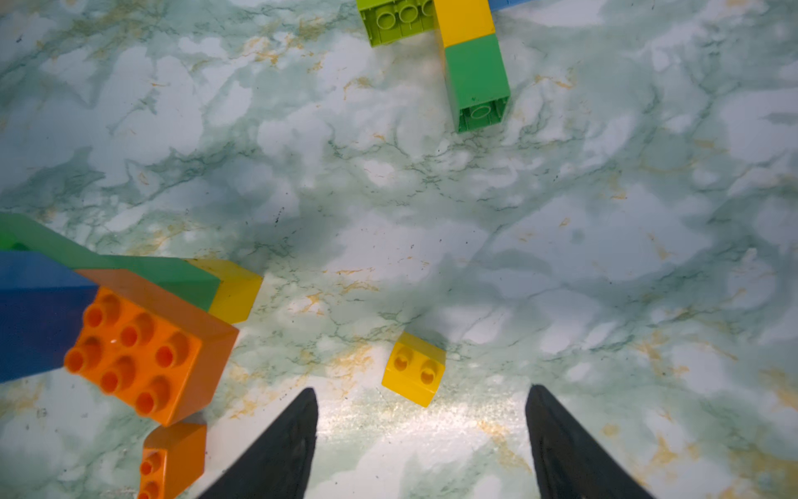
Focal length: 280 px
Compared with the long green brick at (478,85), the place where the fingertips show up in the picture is lower.
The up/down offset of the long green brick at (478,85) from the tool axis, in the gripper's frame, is 92 millimeters up.
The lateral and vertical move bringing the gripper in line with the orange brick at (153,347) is 95 millimeters left and 12 millimeters up.
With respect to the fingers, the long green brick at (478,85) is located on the right.
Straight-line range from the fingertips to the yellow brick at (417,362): 65 millimeters.
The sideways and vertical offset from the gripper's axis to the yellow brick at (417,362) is 1 millimeter right and 39 millimeters down.
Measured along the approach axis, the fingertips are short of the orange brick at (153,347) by 11 millimeters.
